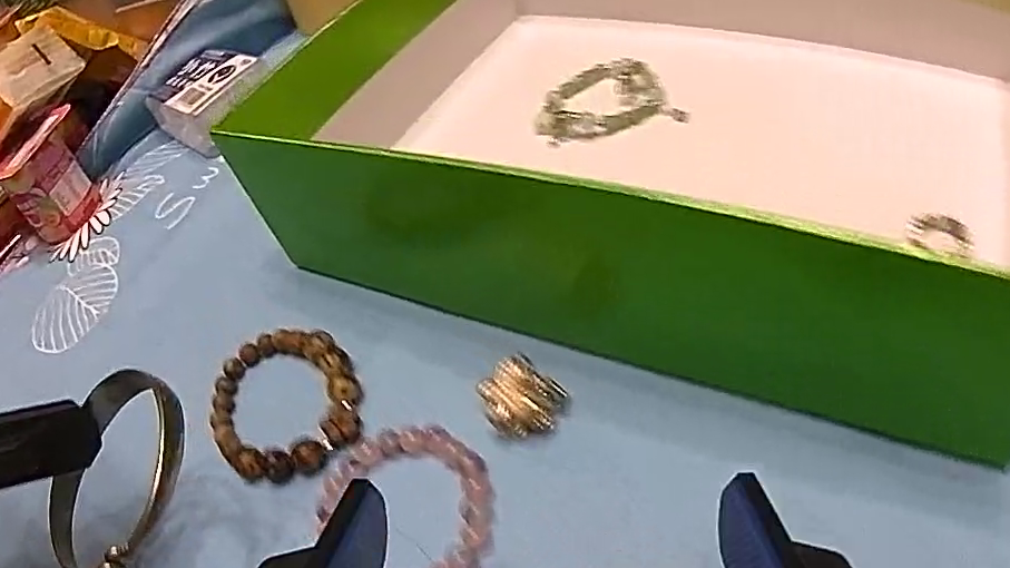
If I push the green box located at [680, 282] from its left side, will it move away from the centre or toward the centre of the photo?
Away from the centre

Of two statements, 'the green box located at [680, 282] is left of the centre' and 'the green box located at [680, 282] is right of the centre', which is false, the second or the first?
The first

